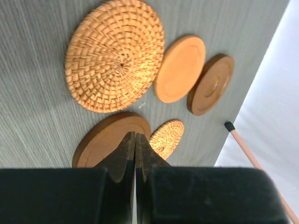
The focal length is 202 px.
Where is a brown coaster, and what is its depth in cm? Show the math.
Position in the image: (100, 140)
Edges: (73, 155), (145, 118)
Size in the image = sqrt((145 - 73)^2 + (155 - 118)^2) = 81 px
Physical size ≈ 9.2 cm
Distance from the camera = focal length * physical size / size in the image = 202 * 9.2 / 81 = 22.9 cm
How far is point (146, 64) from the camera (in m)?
0.208
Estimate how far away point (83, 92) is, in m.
0.175
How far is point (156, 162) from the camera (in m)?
0.088
